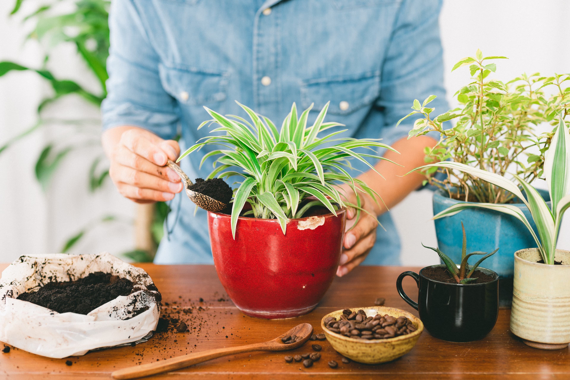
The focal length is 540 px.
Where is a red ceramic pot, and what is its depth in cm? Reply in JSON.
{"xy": [276, 262], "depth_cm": 66.7}
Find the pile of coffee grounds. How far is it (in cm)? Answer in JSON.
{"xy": [79, 293], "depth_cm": 66.3}
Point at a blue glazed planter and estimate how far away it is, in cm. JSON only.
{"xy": [485, 237], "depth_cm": 71.1}
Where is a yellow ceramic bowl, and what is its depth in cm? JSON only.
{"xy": [374, 346], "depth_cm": 57.1}
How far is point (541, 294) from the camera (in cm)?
61.9
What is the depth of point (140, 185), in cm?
88.5
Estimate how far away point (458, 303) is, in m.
0.621
